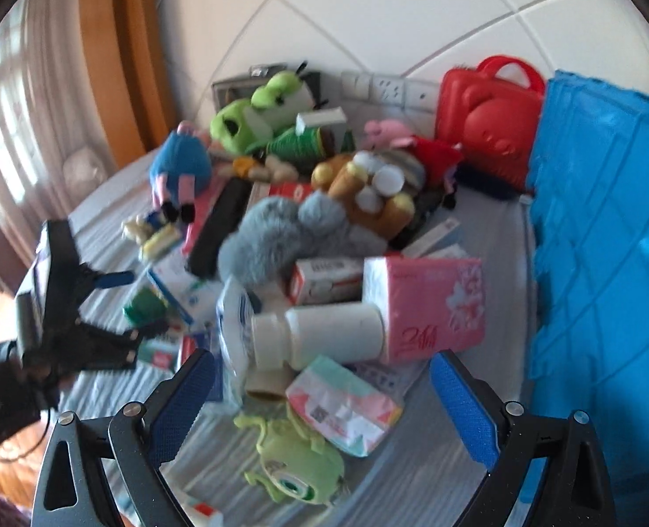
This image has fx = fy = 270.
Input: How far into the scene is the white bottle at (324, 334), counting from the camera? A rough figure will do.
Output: Depth: 8 inches.
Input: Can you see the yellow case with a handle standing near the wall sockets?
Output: The case with a handle near the wall sockets is red, not yellow.
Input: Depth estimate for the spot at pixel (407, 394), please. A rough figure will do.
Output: 9 inches.
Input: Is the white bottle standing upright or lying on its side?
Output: Lying on its side
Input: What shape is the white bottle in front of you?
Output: Cylindrical
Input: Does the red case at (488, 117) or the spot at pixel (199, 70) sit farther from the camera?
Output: It's the spot at pixel (199, 70).
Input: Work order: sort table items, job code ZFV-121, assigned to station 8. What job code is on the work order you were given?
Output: ZFV-121
